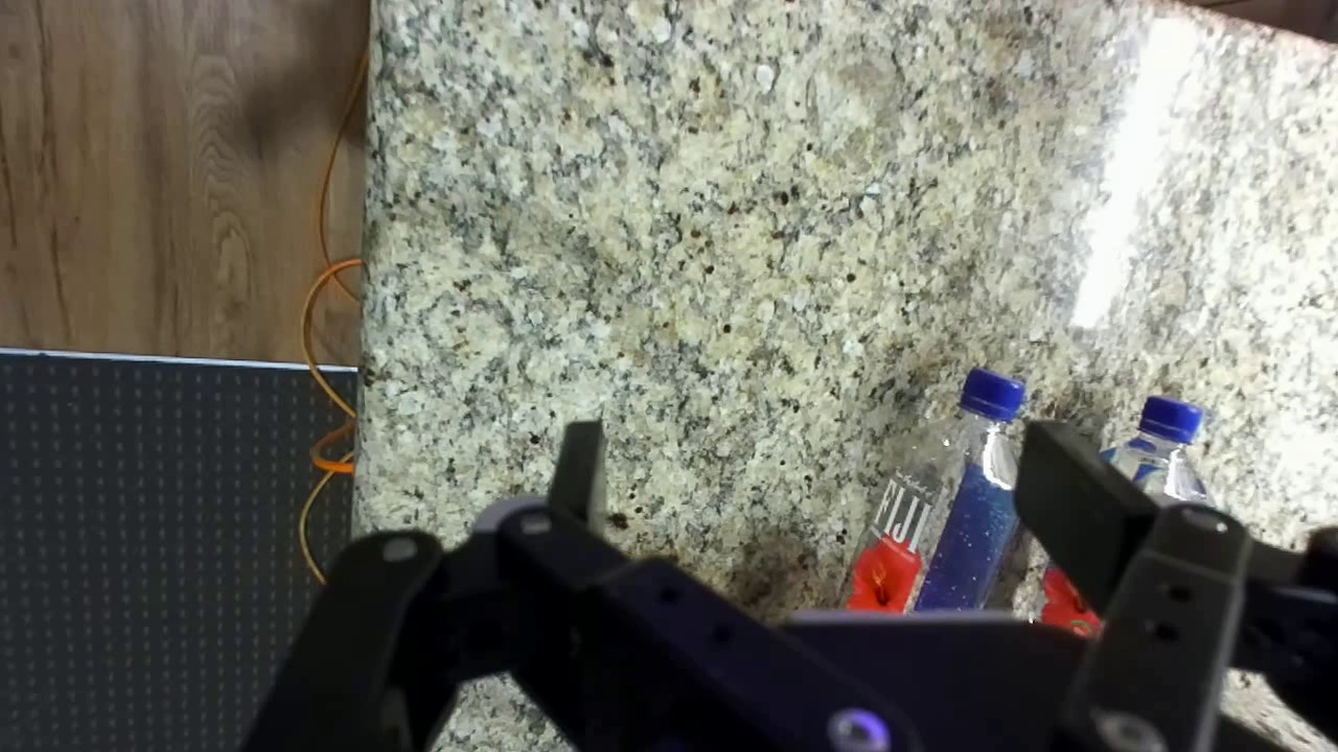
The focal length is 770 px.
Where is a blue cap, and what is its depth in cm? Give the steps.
Location: (991, 393)
Edge pixels: (964, 385), (1020, 405)
Apparent size = sqrt((1020 - 964)^2 + (405 - 385)^2) = 59 px
Physical size ≈ 3.0 cm
Depth = focal length * physical size / apparent size = 770 * 3.0 / 59 = 39.2 cm
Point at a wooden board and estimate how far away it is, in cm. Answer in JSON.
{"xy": [174, 95], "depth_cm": 109.2}
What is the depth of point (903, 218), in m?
0.416
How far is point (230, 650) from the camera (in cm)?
132.0
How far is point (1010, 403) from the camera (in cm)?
41.2
